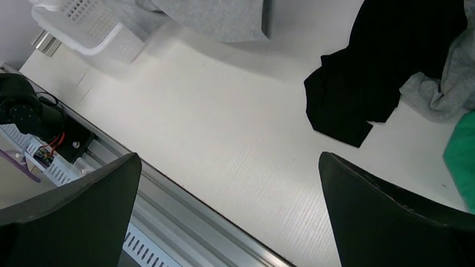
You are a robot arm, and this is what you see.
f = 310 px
Increasing the gripper's distance from the black garment located at (386, 26) requires a lateral move to the left.
To line up with the cloth located at (437, 99), the gripper should sidestep right.
In image terms, the vertical direction the cloth located at (437, 99) must move to reach the black garment located at (386, 26) is up.
